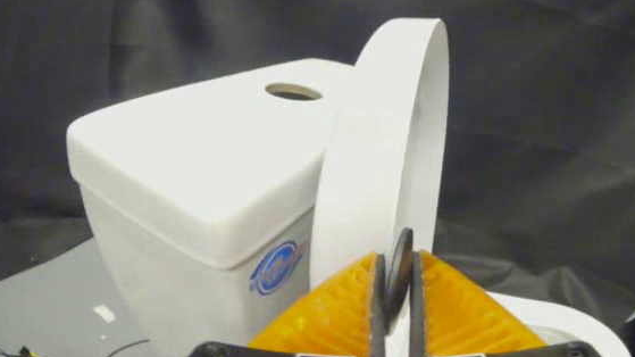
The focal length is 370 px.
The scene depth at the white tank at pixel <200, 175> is 17.2 cm.
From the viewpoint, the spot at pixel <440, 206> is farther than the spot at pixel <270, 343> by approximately 94.4 cm.
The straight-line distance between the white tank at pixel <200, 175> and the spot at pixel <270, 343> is 10.2 cm.
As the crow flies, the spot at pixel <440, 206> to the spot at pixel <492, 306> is 99.0 cm.
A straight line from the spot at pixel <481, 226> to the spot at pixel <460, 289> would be 101.2 cm long.
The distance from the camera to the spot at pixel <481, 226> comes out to 101.9 cm.
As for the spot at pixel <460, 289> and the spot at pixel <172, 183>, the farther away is the spot at pixel <172, 183>.
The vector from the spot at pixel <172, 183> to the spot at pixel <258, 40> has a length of 83.3 cm.
